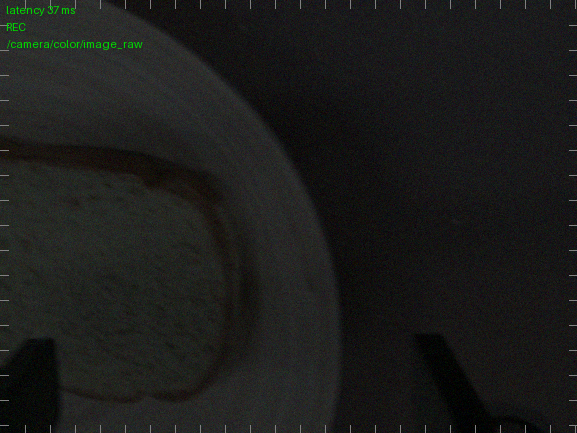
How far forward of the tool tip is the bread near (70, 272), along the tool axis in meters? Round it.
Approximately 0.09 meters
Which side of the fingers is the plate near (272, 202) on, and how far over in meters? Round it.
0.01 meters to the right
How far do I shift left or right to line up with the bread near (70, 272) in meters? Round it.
0.08 meters to the left
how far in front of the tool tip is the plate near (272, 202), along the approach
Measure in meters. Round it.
Approximately 0.07 meters
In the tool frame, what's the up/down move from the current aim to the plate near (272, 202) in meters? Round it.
0.02 meters up
